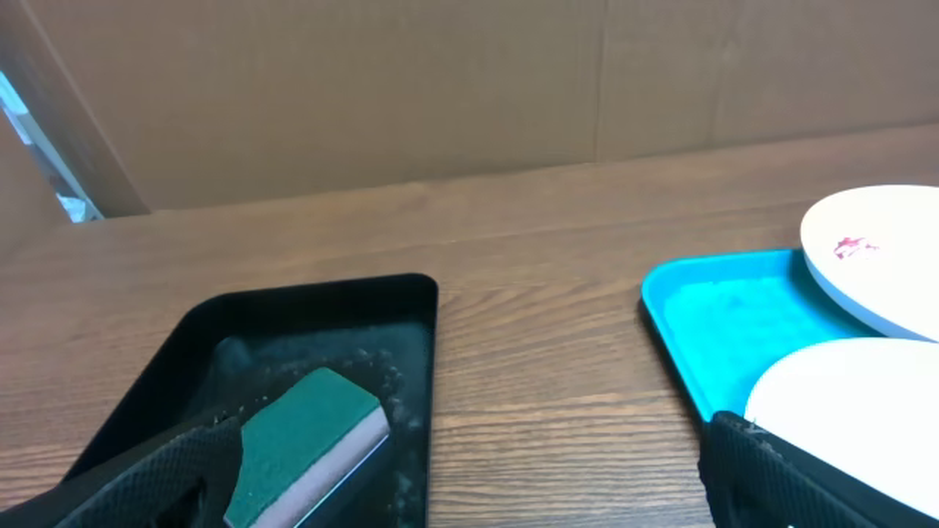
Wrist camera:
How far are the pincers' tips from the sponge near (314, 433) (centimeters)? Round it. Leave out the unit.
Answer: 18
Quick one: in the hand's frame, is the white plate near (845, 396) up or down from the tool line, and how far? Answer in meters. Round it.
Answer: down: 0.11
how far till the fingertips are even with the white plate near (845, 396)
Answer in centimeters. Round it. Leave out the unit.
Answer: 13
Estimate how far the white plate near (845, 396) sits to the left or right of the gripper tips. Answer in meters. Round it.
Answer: right: 0.21
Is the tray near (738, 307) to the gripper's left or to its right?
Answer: right
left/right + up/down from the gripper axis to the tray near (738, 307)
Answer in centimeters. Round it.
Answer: right: 19; down: 10
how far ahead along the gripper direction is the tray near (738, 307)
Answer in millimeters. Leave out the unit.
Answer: 221
